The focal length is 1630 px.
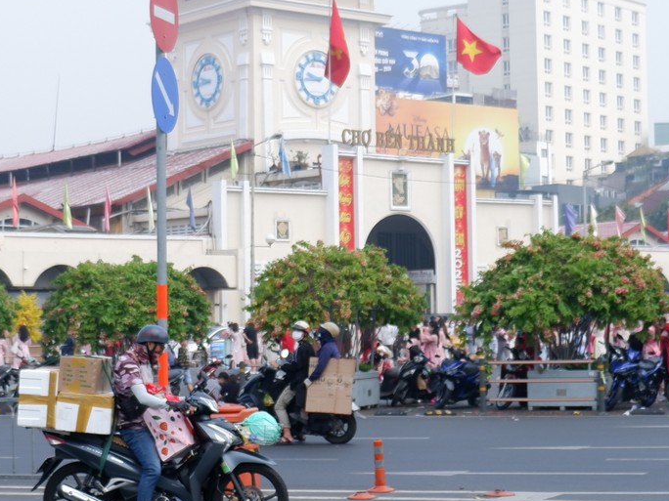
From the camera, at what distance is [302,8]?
67.7 metres

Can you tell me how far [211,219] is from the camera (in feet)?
174

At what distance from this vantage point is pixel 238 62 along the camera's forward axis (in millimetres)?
67447

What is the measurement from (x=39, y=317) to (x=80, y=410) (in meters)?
31.7

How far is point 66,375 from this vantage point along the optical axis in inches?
457

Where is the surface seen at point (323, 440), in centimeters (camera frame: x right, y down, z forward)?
(-15, 255, 2187)

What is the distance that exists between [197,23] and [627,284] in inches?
1797

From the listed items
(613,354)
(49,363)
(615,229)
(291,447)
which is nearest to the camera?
(291,447)

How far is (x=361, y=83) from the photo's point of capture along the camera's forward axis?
7005 centimetres

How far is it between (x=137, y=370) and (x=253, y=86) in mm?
56187

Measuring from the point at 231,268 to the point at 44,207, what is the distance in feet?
23.1

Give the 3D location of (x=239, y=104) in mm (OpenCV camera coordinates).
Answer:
(-3953, -6083, 67589)

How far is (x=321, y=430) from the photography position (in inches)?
827

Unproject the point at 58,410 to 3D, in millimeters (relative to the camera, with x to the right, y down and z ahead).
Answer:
(-1958, 1135, 11587)

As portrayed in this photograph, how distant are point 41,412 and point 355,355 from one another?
22160 mm

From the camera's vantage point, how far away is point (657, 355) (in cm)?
2853

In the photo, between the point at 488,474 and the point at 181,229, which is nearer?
the point at 488,474

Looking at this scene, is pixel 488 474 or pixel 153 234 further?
pixel 153 234

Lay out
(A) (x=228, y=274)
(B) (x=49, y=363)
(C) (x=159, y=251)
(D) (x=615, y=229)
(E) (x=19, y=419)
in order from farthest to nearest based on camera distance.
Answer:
(D) (x=615, y=229), (A) (x=228, y=274), (B) (x=49, y=363), (C) (x=159, y=251), (E) (x=19, y=419)

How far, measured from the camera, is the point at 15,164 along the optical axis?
71.9 meters

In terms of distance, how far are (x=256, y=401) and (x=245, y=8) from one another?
46.5 meters

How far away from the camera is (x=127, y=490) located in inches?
454
